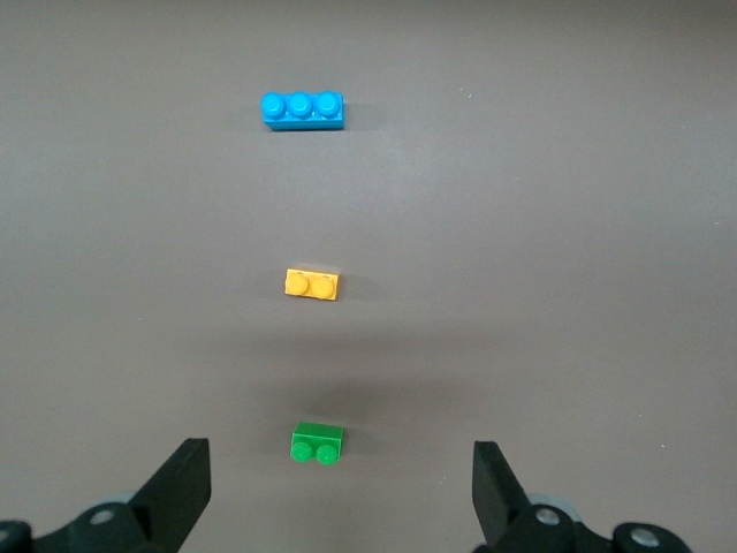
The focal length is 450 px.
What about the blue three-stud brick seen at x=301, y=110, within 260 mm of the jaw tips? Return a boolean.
false
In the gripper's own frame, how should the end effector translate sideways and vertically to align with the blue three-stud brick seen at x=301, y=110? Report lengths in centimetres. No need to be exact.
7 to the left / 23 up
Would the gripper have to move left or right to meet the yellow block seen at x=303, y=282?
left
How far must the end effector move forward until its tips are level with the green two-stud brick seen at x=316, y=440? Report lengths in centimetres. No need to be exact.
39
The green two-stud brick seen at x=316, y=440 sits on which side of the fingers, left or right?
left
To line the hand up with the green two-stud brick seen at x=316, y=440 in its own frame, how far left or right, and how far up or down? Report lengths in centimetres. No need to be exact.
6 to the left / 17 down
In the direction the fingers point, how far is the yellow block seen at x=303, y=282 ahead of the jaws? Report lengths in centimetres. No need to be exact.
38
